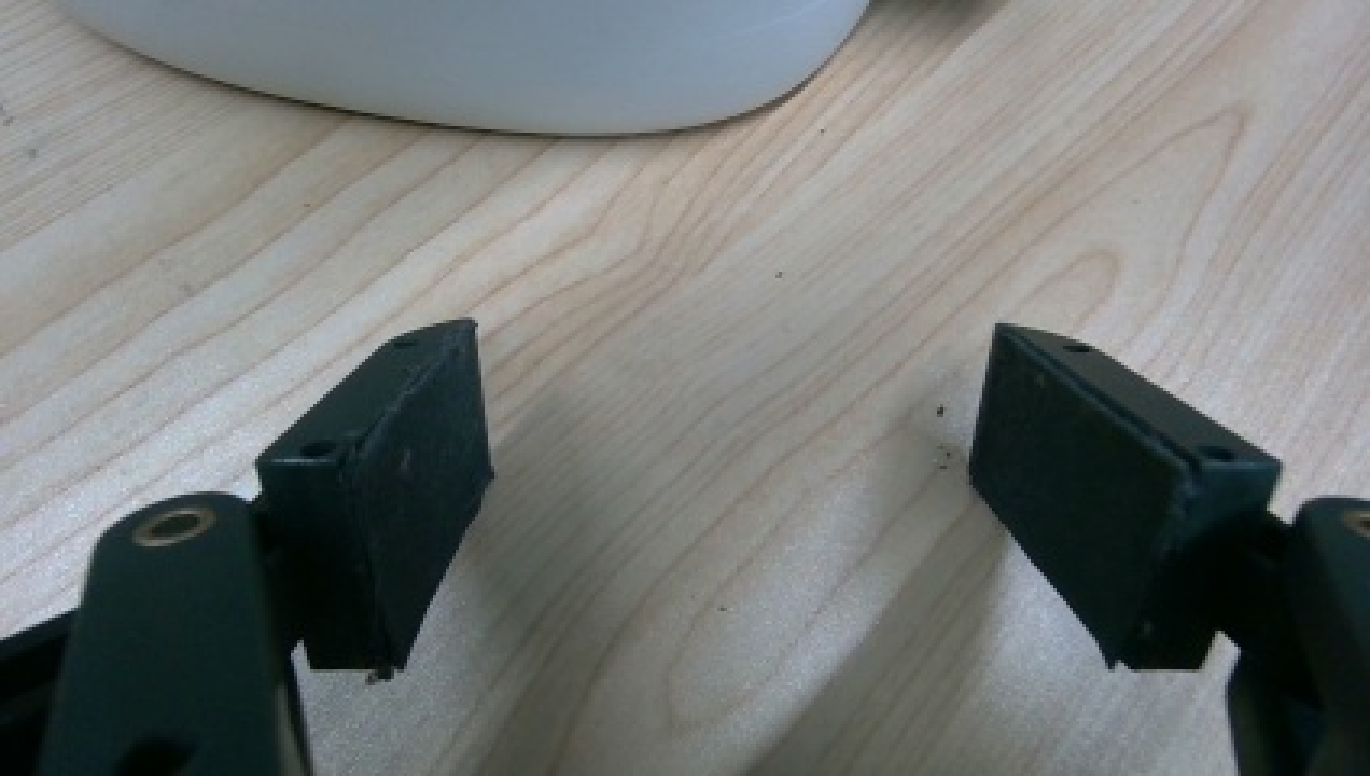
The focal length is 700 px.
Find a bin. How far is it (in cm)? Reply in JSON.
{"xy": [470, 53], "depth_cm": 11.5}
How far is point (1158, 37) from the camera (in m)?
0.145
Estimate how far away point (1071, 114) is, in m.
0.135
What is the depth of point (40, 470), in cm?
10.3
